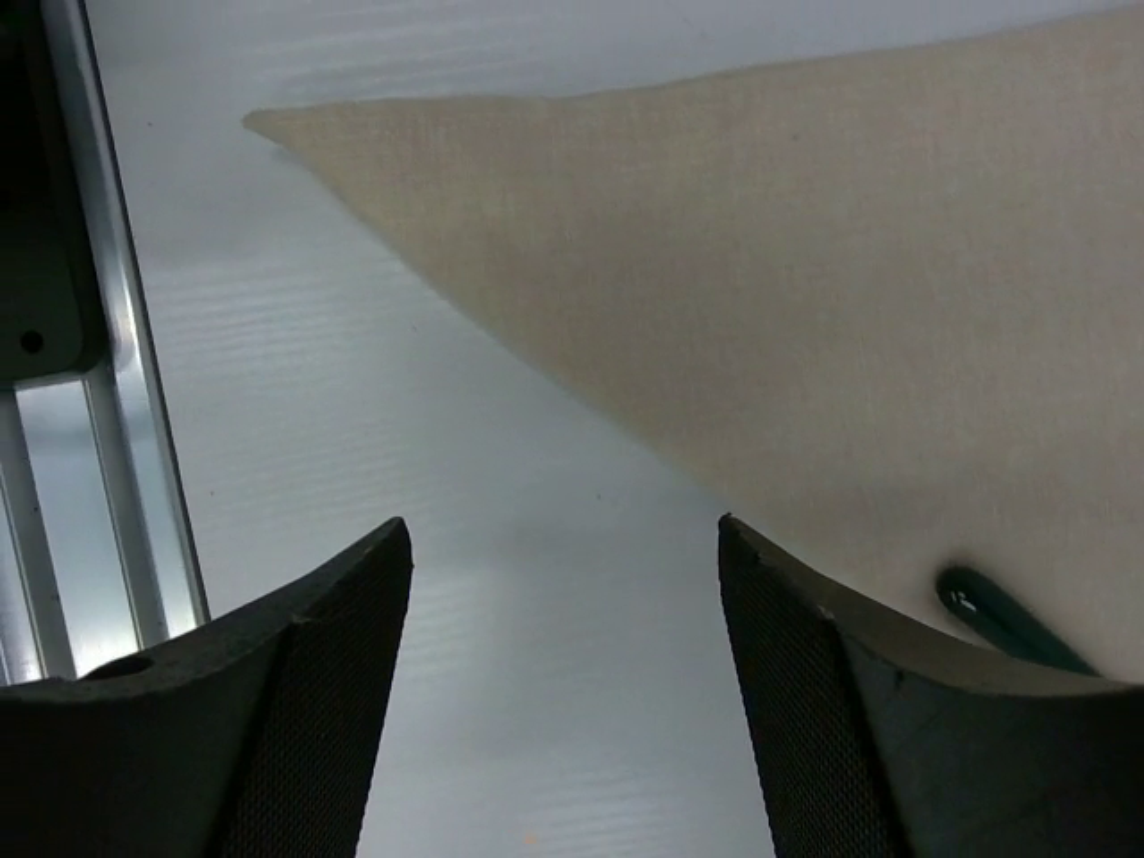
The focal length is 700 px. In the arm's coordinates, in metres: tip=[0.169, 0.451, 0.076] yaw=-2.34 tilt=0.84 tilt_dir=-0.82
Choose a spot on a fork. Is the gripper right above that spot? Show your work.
Fork: pixel (1000, 617)
Spot straight below the gripper: (549, 493)
Offset right in the image ≈ 0.138 m
Offset up in the image ≈ -0.039 m
Image right, in the arm's axes = (cos(yaw), sin(yaw)) = (cos(-2.34), sin(-2.34)) = (-0.696, -0.718)
Image up, in the arm's axes = (-sin(yaw), cos(yaw)) = (0.718, -0.696)
Move = offset right × image right + offset up × image up = 0.138 × (-0.696, -0.718) + (-0.039) × (0.718, -0.696) = (-0.124, -0.072) m
Target = tip + move = (0.169, 0.451) + (-0.124, -0.072) = (0.045, 0.379) m
Distance to move = √((-0.124)² + (-0.072)²) = 0.143 m
Lined up (within 0.02 m)? 0.143 ≥ 0.02, so no
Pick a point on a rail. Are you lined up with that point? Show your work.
Rail: pixel (109, 412)
Spot straight below the gripper: (549, 493)
Offset right in the image ≈ -0.133 m
Offset up in the image ≈ 0.026 m
Image right, in the arm's axes = (cos(yaw), sin(yaw)) = (cos(-2.34), sin(-2.34)) = (-0.696, -0.718)
Image up, in the arm's axes = (-sin(yaw), cos(yaw)) = (0.718, -0.696)
Move = offset right × image right + offset up × image up = -0.133 × (-0.696, -0.718) + 0.026 × (0.718, -0.696) = (0.111, 0.077) m
Target = tip + move = (0.169, 0.451) + (0.111, 0.077) = (0.280, 0.528) m
Distance to move = √(0.111² + 0.077²) = 0.135 m
Lined up (within 0.02 m)? 0.135 ≥ 0.02, so no
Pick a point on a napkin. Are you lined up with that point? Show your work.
Napkin: pixel (805, 269)
Spot straight below the gripper: (549, 493)
Offset right in the image ≈ 0.079 m
Offset up in the image ≈ 0.068 m
Image right, in the arm's axes = (cos(yaw), sin(yaw)) = (cos(-2.34), sin(-2.34)) = (-0.696, -0.718)
Image up, in the arm's axes = (-sin(yaw), cos(yaw)) = (0.718, -0.696)
Move = offset right × image right + offset up × image up = 0.079 × (-0.696, -0.718) + 0.068 × (0.718, -0.696) = (-0.006, -0.104) m
Target = tip + move = (0.169, 0.451) + (-0.006, -0.104) = (0.163, 0.347) m
Distance to move = √((-0.006)² + (-0.104)²) = 0.104 m
Lined up (within 0.02 m)? 0.104 ≥ 0.02, so no
